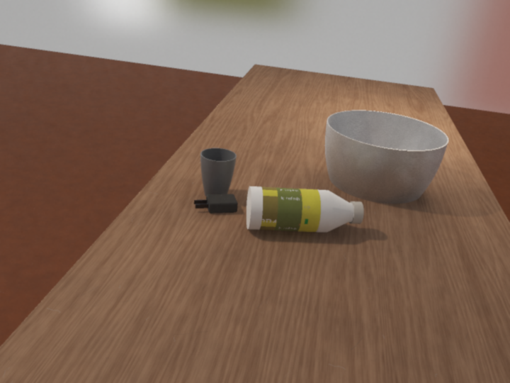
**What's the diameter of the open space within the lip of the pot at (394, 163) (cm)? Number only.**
19.0

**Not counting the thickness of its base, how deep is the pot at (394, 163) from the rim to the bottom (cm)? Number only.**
9.3

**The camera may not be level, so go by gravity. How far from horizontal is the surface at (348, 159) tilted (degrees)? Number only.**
83

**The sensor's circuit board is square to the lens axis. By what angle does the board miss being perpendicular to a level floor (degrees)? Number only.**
25

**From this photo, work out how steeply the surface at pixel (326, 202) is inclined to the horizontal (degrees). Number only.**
38

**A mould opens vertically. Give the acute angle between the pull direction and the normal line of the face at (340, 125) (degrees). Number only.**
85

